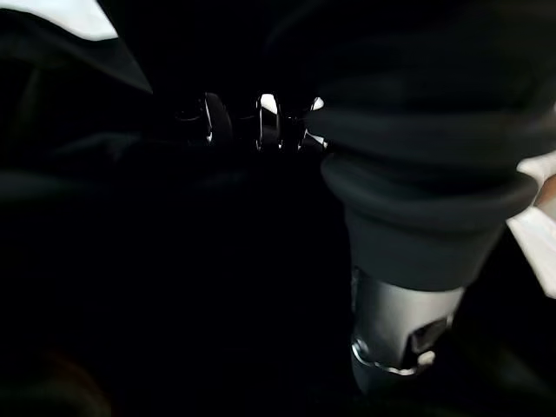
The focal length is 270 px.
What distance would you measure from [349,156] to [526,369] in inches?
4.29

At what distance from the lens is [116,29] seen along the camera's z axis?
0.274 feet

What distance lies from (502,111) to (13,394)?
171 mm

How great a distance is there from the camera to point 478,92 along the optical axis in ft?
0.149

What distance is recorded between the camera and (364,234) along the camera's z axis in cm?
7.3

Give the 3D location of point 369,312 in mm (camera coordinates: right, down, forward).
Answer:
(27, 28, 87)

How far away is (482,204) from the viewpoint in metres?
0.054

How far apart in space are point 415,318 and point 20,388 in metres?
0.146

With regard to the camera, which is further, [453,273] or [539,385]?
[539,385]

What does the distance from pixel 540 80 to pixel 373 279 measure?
0.057 m

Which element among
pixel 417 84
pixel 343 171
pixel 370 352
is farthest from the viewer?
pixel 370 352

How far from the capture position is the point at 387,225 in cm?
6.7

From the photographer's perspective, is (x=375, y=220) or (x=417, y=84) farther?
(x=375, y=220)

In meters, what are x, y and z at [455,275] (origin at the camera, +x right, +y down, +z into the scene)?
(0.044, 0.013, 0.070)

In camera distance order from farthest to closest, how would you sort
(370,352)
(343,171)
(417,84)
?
(370,352), (343,171), (417,84)

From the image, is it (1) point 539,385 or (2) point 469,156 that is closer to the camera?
(2) point 469,156

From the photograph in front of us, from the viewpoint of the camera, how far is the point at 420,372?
0.095 meters

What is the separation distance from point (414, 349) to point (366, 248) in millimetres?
42

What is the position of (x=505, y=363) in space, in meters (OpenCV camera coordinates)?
(0.084, 0.053, 0.104)

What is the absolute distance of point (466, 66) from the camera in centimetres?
4.3

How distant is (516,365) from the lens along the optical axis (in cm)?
10.2

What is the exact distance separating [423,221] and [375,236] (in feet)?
0.045

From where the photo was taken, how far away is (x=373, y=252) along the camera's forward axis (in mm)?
74
